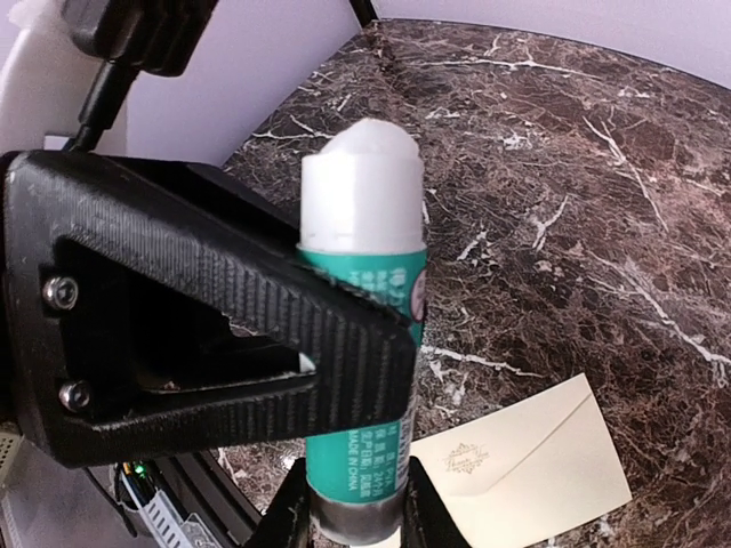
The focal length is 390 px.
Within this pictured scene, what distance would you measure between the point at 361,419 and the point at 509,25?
2.203 ft

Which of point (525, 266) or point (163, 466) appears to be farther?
point (163, 466)

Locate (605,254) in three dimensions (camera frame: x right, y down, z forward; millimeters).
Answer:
(222, -18, 299)

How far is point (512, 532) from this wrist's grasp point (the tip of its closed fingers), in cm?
22.1

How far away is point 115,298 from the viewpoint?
6.7cm

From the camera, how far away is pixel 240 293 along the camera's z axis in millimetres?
57

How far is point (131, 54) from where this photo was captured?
73 mm

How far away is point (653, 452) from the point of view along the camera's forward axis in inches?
8.35

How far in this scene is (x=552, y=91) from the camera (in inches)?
16.02

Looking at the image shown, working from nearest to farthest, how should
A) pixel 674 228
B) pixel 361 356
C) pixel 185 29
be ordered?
pixel 361 356 < pixel 185 29 < pixel 674 228

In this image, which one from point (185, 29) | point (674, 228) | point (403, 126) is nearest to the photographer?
point (185, 29)

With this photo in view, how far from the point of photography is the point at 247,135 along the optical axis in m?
0.62

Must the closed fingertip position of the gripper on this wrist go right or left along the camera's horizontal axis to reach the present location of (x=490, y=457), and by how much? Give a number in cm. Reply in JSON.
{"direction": "right", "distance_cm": 10.2}

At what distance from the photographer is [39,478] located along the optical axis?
42.8 centimetres

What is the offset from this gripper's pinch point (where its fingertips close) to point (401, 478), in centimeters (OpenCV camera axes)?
(0.9, -1.0, -2.1)

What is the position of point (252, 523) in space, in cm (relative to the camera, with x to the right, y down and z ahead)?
(-9.3, 22.7, 30.1)

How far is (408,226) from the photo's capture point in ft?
0.20

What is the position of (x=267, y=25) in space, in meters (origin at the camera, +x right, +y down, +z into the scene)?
(-0.147, -0.422, 0.560)

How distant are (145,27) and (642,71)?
56.1cm

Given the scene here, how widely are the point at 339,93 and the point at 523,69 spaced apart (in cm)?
27.5

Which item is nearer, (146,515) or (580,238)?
(580,238)

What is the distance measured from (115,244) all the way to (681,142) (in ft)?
1.61

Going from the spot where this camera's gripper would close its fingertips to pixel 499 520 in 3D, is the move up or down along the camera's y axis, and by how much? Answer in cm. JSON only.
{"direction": "down", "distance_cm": 12.8}

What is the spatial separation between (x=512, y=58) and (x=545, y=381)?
0.43 metres

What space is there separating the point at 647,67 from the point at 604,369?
41.5 centimetres

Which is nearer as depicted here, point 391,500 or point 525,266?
point 391,500

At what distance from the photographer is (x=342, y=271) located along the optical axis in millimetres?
61
